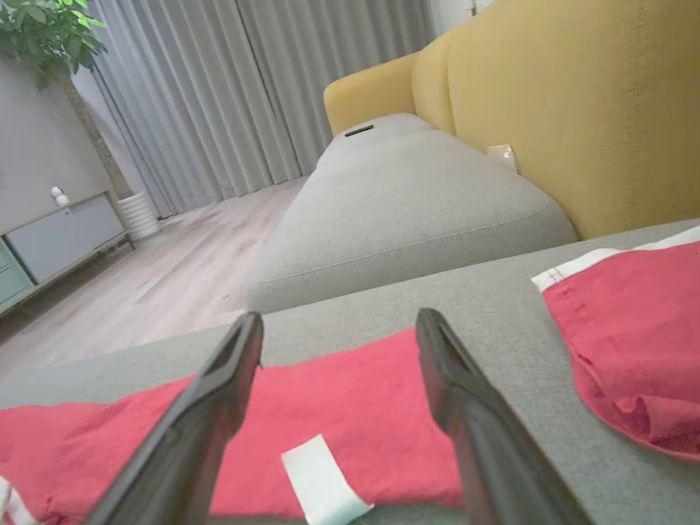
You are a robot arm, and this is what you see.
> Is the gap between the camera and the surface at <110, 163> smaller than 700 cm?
Yes
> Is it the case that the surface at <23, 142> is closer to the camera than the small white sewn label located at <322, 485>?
No
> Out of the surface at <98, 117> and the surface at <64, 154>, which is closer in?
The surface at <64, 154>
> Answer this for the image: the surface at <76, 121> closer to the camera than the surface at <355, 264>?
No
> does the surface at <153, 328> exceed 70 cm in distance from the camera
Yes
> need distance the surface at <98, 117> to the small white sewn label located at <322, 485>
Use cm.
~425 cm
